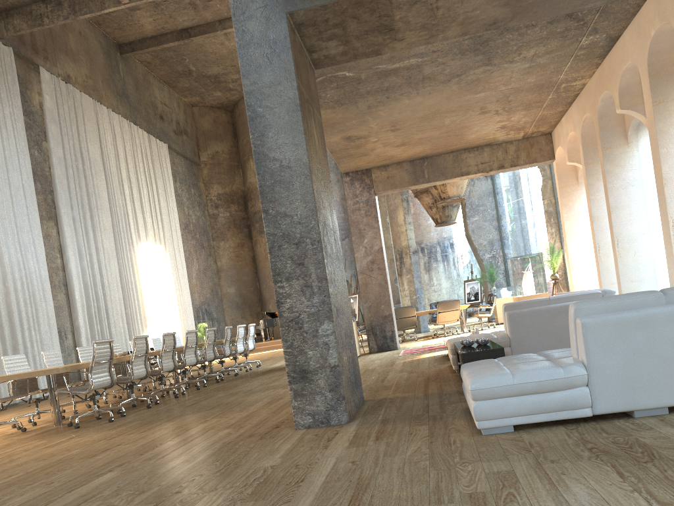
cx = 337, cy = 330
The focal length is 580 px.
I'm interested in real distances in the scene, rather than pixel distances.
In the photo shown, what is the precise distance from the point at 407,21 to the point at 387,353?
24.2 ft

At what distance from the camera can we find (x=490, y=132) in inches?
425

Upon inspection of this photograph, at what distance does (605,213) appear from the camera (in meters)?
9.68

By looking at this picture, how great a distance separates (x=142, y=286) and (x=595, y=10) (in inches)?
627

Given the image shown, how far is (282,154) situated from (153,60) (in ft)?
67.3

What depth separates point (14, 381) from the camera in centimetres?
819

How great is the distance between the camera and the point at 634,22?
6.91 meters

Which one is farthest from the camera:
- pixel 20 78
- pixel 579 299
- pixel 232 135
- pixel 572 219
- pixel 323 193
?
pixel 232 135

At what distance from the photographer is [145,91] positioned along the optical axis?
72.4 feet

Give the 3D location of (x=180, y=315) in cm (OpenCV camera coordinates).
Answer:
(-590, -60, 2182)

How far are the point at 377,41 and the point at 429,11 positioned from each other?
57 cm

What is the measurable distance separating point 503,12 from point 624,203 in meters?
4.74

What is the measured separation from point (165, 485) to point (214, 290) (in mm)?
23265

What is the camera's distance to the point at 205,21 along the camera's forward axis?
19.8 metres

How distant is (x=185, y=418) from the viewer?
637cm

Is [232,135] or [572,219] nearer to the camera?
[572,219]

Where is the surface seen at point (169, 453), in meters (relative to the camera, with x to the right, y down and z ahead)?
(-1.29, 0.94, 4.47)

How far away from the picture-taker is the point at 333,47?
5227 millimetres

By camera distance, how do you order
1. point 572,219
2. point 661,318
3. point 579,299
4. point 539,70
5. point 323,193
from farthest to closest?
point 572,219 > point 539,70 > point 579,299 > point 323,193 > point 661,318

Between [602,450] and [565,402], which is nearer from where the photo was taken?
[602,450]

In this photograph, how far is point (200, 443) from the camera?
4695 mm

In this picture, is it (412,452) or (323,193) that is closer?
(412,452)

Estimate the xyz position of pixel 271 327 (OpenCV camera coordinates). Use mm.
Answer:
(-2923, -186, 25818)
